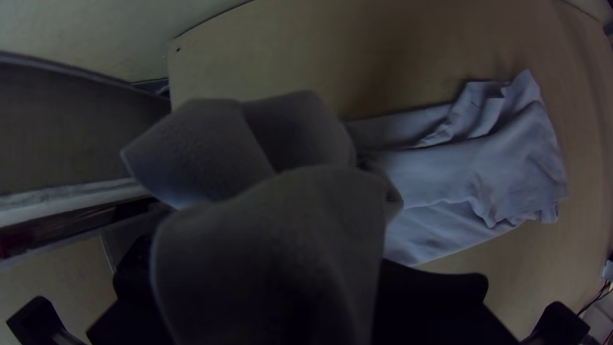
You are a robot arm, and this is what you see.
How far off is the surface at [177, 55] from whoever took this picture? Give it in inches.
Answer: Roughly 12.1 inches
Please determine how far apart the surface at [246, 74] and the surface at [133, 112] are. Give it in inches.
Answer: Roughly 13.7 inches
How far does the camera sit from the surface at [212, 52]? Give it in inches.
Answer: Roughly 11.7 inches
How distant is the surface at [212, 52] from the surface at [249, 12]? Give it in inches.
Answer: Roughly 3.2 inches
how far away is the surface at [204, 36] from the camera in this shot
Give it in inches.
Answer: Roughly 11.7 inches
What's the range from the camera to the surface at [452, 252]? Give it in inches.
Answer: Roughly 10.0 inches
